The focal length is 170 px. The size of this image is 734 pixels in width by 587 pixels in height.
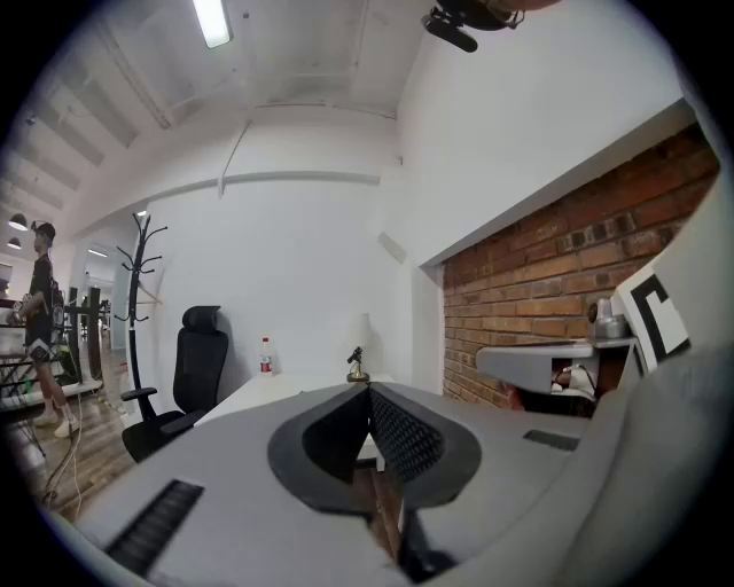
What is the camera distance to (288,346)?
1004mm

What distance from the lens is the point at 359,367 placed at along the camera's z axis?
94.2 cm

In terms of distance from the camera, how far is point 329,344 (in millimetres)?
1044

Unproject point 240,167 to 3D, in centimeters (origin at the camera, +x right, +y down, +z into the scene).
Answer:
(-103.7, -101.5, 101.8)

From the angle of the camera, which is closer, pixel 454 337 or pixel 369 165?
pixel 454 337

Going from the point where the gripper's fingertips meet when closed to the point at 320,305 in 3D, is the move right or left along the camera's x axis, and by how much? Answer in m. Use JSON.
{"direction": "left", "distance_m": 0.313}

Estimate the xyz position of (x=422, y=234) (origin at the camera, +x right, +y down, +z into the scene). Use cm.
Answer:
(31.4, -34.8, 96.1)

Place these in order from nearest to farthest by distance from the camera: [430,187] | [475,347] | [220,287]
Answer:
[475,347] → [430,187] → [220,287]

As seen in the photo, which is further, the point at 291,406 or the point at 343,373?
the point at 343,373

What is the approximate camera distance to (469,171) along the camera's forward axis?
53.9 cm

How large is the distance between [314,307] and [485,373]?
3.392 ft

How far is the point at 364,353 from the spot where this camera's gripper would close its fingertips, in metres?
1.01

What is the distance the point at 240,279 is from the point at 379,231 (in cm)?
98.2

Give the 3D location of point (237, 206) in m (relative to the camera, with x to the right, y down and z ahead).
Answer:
(-0.999, -0.663, 1.053)

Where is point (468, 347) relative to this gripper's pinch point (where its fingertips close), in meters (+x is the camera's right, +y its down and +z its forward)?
(0.480, 0.214, 0.653)

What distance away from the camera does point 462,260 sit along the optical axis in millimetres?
830

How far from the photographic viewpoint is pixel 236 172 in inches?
39.79

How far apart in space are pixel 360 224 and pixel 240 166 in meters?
1.13

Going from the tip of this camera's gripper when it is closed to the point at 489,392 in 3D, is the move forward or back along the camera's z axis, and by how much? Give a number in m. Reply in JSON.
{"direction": "forward", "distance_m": 0.485}

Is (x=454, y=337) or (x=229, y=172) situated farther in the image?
(x=229, y=172)

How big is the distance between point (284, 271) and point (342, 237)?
0.44m

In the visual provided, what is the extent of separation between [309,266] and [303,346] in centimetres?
51.5

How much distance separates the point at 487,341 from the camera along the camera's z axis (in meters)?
0.65

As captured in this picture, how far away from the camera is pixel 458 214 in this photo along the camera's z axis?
64.1 centimetres

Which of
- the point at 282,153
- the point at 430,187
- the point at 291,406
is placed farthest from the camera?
the point at 282,153

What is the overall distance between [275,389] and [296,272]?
2.290 feet

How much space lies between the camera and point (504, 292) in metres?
0.58
